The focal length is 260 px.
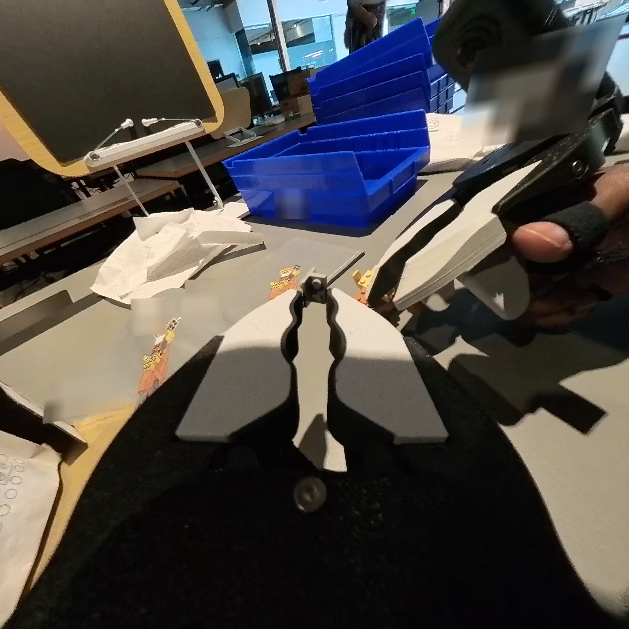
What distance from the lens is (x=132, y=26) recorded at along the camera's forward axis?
0.441m

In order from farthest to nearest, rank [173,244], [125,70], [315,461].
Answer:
[125,70] → [173,244] → [315,461]

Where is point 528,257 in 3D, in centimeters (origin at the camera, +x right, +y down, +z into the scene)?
(9.6, -2.6, 11.8)

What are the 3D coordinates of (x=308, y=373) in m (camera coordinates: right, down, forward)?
(-0.005, 0.048, 0.218)

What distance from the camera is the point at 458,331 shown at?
0.708 feet

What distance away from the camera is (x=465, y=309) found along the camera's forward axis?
23.1 cm

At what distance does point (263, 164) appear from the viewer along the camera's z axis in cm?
41.4

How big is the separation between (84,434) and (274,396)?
243 mm

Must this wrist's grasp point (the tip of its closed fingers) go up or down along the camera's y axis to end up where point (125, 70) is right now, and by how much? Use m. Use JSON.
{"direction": "up", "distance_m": 0.402}

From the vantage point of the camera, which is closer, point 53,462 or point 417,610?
point 417,610

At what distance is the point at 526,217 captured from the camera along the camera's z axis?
0.117 m

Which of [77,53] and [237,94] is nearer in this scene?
[77,53]

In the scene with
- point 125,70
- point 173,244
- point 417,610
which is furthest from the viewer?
point 125,70

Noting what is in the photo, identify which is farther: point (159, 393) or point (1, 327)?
point (1, 327)

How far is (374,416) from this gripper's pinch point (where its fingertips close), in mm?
86

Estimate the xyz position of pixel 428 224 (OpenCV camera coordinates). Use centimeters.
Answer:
(7.0, -5.5, 16.3)

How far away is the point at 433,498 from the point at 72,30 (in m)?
0.711

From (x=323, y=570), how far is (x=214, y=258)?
1.427 ft

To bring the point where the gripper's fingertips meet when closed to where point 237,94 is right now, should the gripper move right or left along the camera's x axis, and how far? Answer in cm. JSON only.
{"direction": "left", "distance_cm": 49.2}

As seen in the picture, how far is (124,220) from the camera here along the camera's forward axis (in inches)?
65.61

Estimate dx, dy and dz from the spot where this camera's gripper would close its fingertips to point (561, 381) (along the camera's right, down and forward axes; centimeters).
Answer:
(15.9, 5.4, 2.7)

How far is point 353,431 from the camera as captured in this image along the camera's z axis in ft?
0.223

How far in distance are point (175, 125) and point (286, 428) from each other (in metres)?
0.624

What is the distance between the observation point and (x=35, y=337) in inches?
14.19

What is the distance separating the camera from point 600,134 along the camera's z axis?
11.4 centimetres

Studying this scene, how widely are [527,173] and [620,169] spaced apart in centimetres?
5.4

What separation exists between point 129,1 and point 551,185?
27.29 inches
